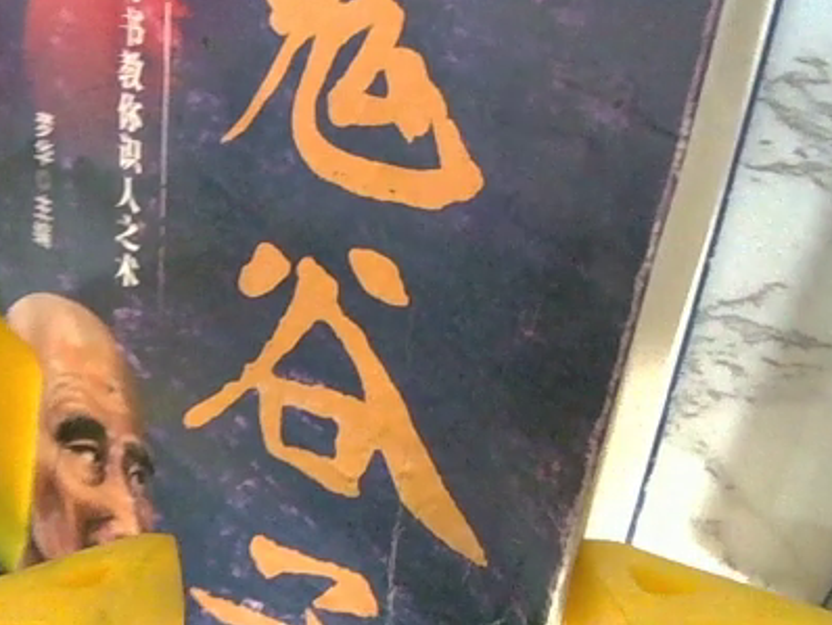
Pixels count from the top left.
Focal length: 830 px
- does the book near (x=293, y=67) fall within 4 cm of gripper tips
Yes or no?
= no
